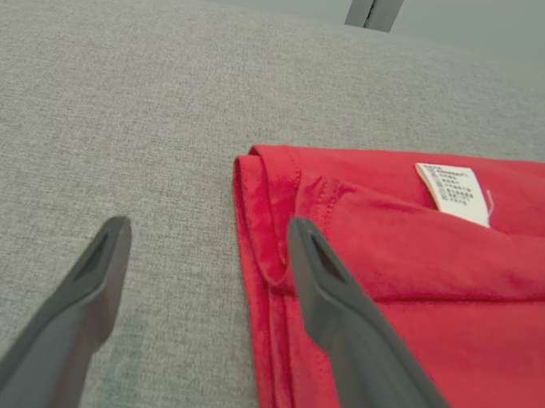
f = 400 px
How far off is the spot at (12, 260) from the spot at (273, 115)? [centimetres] Around 14.8 centimetres
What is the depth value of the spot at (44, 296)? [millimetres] Around 121 millimetres
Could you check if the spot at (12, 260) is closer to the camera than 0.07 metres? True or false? False
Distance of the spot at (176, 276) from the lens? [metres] Around 0.139 metres
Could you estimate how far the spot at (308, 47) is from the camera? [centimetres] Around 29.2 centimetres
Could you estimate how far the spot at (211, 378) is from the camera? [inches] Around 4.7 inches
